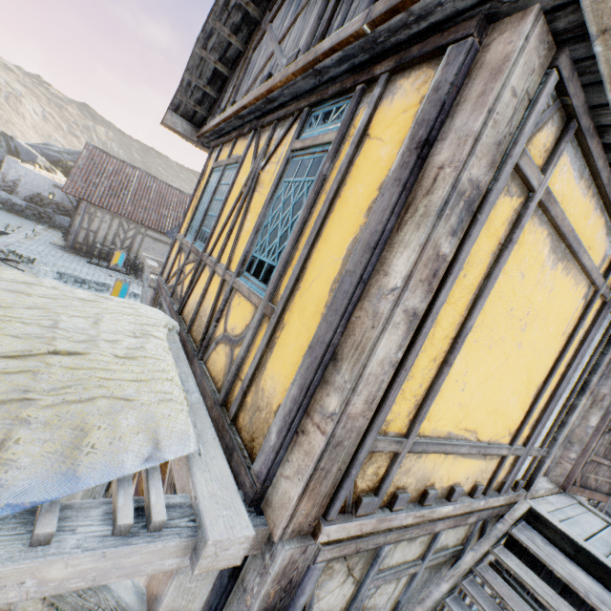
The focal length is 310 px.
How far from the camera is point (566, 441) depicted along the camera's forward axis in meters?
4.55

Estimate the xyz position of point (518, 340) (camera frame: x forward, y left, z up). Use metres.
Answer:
(2.38, -1.66, -0.27)

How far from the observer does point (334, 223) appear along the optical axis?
205 cm

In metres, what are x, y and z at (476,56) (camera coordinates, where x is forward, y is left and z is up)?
(1.57, -0.88, 1.28)

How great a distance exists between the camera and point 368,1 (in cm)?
199

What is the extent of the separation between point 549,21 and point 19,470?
310 cm

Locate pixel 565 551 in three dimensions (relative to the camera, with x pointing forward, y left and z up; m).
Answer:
(3.08, -2.62, -2.48)

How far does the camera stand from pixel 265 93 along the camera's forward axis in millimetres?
3225

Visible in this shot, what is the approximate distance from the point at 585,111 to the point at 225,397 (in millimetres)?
3023

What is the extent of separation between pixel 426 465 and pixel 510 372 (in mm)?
1028

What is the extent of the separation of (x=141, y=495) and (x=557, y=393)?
4128 millimetres

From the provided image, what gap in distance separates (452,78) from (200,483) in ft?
8.40

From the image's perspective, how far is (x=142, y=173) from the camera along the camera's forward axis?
65.9ft

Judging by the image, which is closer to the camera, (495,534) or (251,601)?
(251,601)

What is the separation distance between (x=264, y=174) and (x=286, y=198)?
822 mm

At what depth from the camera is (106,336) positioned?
2693 mm

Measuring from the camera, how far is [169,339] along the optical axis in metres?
3.47

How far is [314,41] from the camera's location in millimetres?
2539

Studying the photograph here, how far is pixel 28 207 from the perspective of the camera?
20359 millimetres

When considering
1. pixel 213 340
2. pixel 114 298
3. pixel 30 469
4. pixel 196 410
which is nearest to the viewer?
pixel 30 469

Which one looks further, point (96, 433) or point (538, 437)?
point (538, 437)

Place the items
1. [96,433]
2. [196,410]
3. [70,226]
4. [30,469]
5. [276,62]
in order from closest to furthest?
[30,469]
[96,433]
[196,410]
[276,62]
[70,226]

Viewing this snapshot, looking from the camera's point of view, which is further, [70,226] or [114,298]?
[70,226]
